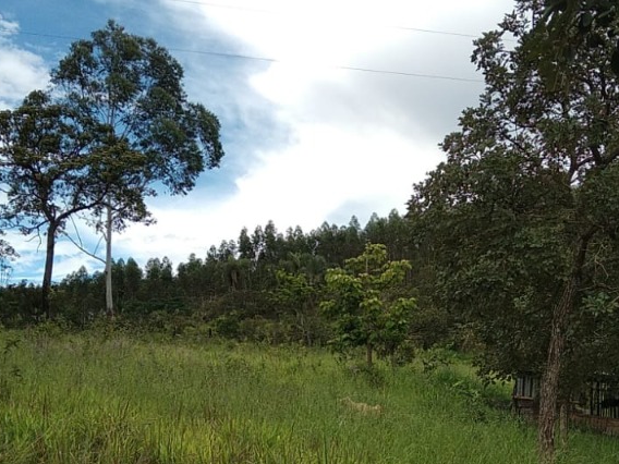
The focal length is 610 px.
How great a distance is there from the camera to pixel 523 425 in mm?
9867

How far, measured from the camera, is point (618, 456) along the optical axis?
279 inches

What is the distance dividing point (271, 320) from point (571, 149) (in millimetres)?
26148

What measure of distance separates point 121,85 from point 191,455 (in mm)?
25887

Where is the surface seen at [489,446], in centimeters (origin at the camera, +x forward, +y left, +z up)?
(643, -201, -238)

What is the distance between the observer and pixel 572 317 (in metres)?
6.74

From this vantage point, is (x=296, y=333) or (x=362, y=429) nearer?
(x=362, y=429)

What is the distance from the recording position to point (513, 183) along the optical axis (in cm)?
643

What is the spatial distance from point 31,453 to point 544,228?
16.1 feet

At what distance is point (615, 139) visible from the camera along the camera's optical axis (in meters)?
6.21

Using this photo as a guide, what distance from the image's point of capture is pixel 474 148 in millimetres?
6567

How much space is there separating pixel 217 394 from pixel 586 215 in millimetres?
4440

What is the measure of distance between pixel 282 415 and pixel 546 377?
283 centimetres

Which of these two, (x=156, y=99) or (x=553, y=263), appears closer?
(x=553, y=263)

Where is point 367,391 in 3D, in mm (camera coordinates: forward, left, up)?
(11362, -1142, -3046)

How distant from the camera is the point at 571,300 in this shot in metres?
6.24

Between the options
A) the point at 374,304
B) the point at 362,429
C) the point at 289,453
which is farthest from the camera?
the point at 374,304

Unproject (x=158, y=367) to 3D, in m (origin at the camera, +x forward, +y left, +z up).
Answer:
(8.93, 2.09, -1.96)

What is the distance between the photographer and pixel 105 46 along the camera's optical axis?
28035mm

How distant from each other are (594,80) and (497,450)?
410 centimetres

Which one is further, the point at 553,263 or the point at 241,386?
the point at 241,386

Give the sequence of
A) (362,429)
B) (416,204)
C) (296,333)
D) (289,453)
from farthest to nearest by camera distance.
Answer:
(296,333), (416,204), (362,429), (289,453)

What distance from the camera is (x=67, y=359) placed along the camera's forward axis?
868 centimetres
